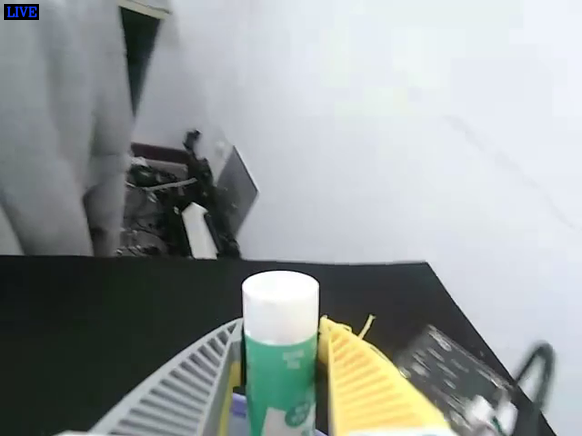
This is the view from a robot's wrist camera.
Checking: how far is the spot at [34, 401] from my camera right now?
The spot at [34, 401] is at a depth of 34.3 centimetres.
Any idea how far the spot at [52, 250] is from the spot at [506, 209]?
Measured in 3D, the distance from the spot at [52, 250] to the spot at [506, 209] is 61.6 centimetres.
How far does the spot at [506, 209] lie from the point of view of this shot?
The spot at [506, 209] has a depth from the camera of 61.1 centimetres.
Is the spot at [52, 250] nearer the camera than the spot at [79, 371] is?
No.
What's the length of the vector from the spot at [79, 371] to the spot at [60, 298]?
The spot at [60, 298] lies at a distance from the spot at [79, 371] of about 7.9 centimetres.
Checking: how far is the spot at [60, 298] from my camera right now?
The image puts the spot at [60, 298] at a depth of 41.2 centimetres.
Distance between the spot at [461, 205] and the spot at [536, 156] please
The distance from the spot at [461, 205] to the spot at [536, 156] is 13.3 centimetres.
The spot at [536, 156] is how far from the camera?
The estimated depth of the spot at [536, 156] from the camera is 57.0 centimetres.
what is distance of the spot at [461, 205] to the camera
From the viewpoint of this photo, the spot at [461, 205] is 66.9 centimetres away.
